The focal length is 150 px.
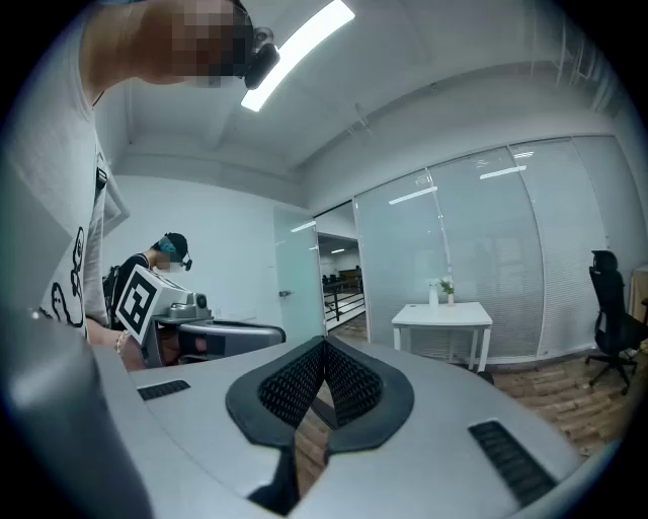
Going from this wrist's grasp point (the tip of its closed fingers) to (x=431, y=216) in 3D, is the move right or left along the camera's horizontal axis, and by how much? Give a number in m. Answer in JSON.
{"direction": "right", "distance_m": 1.199}

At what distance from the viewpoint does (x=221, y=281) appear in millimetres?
1517

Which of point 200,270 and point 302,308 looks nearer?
point 200,270

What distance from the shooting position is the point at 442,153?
1.292 meters

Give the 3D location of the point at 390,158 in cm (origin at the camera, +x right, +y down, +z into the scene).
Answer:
(85.9, -129.2, 170.6)

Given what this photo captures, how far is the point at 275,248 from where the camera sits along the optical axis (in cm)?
206.5

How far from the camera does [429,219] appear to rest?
1.483 metres

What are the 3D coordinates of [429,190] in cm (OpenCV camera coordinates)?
(119.2, -76.4, 145.1)

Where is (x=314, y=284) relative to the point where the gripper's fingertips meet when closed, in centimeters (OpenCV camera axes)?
(-15.9, 38.4, 235.4)

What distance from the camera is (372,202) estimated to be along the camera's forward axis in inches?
75.11

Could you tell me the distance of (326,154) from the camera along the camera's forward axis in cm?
236.7

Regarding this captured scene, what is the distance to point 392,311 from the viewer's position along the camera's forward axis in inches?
68.82

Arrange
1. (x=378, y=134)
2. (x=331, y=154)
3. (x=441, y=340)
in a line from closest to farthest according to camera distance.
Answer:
(x=441, y=340), (x=378, y=134), (x=331, y=154)

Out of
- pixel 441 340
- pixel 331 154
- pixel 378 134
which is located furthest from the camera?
pixel 331 154

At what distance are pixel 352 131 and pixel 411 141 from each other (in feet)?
3.034

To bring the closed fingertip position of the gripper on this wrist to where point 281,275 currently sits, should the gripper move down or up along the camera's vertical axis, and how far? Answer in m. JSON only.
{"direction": "down", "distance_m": 0.193}

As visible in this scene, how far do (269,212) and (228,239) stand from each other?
711 mm

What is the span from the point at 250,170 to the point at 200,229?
3.782 ft

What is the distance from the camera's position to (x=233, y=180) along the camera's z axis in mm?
1763

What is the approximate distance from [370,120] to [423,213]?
1681 millimetres

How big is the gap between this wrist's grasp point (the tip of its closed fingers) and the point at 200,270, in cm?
184.1

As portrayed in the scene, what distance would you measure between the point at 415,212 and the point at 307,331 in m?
2.224

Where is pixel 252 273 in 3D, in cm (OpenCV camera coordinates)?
(-89.1, 19.4, 178.6)

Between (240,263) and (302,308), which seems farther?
(302,308)

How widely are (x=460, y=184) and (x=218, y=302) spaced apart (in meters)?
2.939

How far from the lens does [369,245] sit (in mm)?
1954

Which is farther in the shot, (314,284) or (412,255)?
(314,284)
